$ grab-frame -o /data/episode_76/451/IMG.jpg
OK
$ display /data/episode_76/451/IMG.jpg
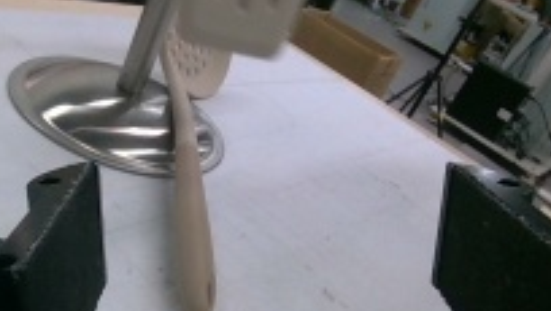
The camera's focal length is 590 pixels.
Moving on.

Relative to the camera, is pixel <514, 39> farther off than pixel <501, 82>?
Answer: yes
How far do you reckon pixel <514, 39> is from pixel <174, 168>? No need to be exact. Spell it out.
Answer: three hundred sixty-four centimetres
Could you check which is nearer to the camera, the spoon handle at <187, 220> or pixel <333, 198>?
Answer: the spoon handle at <187, 220>
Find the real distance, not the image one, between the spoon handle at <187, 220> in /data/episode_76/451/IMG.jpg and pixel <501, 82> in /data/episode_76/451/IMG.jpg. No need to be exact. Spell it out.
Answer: three hundred seven centimetres
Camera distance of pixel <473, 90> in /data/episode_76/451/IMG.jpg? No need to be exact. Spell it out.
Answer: three hundred sixteen centimetres
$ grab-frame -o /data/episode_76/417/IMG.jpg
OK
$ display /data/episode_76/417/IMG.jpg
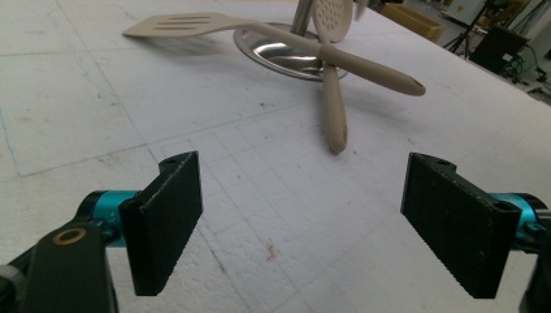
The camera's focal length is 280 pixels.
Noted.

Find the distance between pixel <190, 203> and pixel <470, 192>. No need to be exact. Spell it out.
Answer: eight centimetres
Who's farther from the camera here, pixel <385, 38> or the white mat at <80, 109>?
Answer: pixel <385, 38>
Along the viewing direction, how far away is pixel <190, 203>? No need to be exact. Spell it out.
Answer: nine centimetres
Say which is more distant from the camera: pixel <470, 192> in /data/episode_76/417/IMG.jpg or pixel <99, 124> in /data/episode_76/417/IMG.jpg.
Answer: pixel <99, 124> in /data/episode_76/417/IMG.jpg
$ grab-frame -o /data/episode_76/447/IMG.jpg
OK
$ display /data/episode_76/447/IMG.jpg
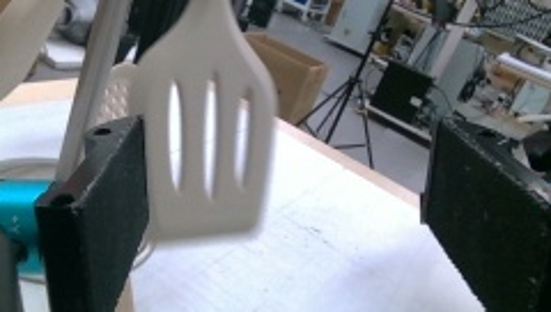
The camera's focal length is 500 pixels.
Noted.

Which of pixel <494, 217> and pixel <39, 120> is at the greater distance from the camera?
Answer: pixel <39, 120>
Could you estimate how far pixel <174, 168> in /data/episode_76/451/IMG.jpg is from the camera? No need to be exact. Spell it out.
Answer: thirty-five centimetres
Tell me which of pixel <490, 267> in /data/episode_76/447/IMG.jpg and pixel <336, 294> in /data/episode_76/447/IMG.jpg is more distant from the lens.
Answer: pixel <336, 294> in /data/episode_76/447/IMG.jpg
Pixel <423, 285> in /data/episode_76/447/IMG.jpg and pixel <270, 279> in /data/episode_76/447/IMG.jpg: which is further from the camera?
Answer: pixel <423, 285> in /data/episode_76/447/IMG.jpg
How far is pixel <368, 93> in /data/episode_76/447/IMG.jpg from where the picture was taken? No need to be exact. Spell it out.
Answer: three hundred forty centimetres
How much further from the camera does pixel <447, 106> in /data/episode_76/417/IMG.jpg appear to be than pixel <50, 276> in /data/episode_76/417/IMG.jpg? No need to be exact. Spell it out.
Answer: thirty-one centimetres
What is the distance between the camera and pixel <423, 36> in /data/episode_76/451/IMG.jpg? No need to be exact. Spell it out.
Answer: four hundred seventy-three centimetres
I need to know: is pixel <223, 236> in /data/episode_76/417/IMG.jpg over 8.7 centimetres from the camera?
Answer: yes
